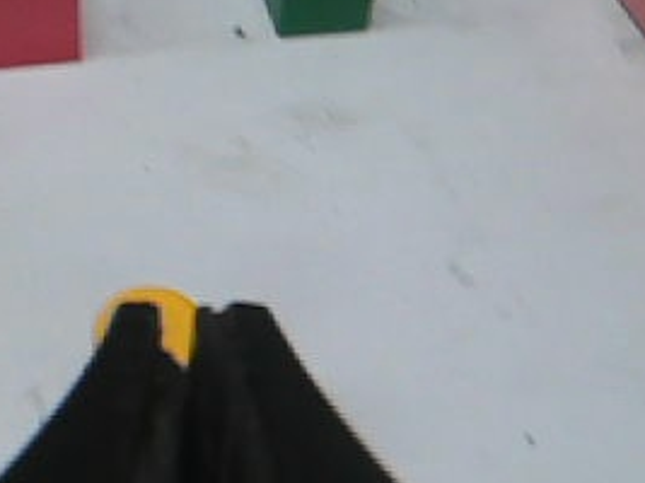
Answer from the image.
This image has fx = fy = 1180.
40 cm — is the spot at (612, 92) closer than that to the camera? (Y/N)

N

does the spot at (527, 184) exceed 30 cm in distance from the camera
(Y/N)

Y

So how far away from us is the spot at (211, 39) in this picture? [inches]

23.3 in

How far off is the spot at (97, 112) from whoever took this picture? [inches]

21.6 in

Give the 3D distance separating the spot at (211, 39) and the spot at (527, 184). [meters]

0.171 m

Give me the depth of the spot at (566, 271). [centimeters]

52.4 cm

